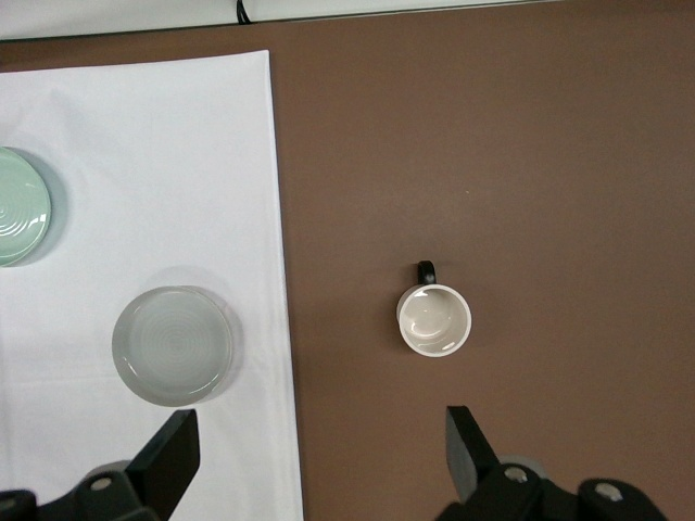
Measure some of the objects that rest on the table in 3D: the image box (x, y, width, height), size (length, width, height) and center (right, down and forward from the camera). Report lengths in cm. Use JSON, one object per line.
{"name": "white mug", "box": [396, 260, 75, 97], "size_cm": [12.4, 10.1, 5.3], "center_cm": [11.8, 7.9, 61.0]}

